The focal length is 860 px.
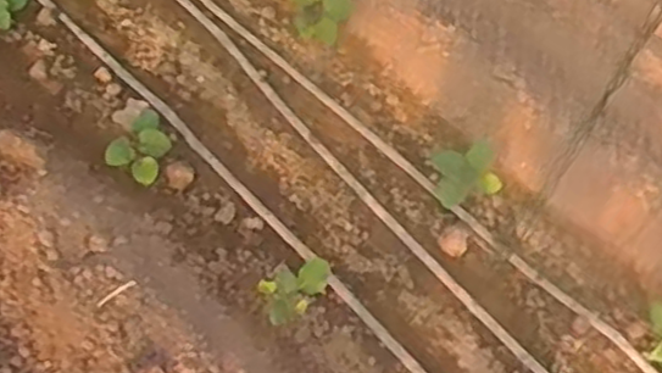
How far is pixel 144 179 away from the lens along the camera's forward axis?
74.24 inches

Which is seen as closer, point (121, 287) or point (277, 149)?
point (121, 287)

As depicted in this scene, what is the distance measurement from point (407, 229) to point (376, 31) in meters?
0.516

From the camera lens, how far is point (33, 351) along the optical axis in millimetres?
1705

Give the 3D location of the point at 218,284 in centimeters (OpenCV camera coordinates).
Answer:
(-23.6, 20.6, 180.5)

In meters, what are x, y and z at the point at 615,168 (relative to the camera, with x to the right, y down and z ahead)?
(0.644, -0.041, 1.967)

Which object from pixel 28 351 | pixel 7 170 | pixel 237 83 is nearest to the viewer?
pixel 28 351

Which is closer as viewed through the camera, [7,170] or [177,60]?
[7,170]

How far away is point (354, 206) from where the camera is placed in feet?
6.415

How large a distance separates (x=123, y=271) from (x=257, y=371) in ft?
1.101

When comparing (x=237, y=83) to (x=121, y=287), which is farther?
(x=237, y=83)

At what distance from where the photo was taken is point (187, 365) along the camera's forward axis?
165.2cm

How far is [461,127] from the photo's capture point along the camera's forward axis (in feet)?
6.665

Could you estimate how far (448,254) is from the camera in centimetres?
190.7

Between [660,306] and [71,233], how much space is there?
122.3 cm

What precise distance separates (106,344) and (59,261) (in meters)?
0.215

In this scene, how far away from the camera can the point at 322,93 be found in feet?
6.881

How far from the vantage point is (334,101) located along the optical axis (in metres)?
2.094

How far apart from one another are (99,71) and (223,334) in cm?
74.8

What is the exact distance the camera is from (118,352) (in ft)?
5.486

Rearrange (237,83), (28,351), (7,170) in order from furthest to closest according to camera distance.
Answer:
1. (237,83)
2. (7,170)
3. (28,351)

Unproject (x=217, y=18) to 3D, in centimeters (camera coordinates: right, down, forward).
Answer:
(-29.3, -43.3, 219.9)

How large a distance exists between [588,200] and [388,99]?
51.8 cm
